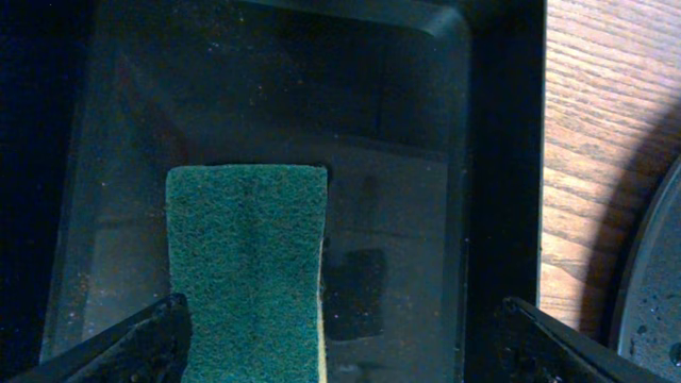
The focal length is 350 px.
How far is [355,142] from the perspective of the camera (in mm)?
160

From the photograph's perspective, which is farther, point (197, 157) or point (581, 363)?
point (197, 157)

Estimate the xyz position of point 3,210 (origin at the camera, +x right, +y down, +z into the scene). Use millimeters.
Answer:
(-113, 6, 114)

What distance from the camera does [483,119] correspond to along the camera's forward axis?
0.16 m

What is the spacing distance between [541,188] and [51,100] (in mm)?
185

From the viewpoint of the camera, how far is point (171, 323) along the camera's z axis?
83mm

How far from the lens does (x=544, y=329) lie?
0.08m

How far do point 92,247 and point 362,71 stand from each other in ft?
0.45

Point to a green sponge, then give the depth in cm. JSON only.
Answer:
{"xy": [247, 265], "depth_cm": 12.3}

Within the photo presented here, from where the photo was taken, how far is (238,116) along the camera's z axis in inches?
5.97

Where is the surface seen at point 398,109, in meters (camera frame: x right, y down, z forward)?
(0.026, -0.039, 0.164)

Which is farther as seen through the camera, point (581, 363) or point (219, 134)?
point (219, 134)

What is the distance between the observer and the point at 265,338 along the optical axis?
4.82 inches

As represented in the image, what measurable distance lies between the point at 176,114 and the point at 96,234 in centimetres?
5.9

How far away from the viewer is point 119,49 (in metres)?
0.14

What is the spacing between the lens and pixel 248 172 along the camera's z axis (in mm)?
124

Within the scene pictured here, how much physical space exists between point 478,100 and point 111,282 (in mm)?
180
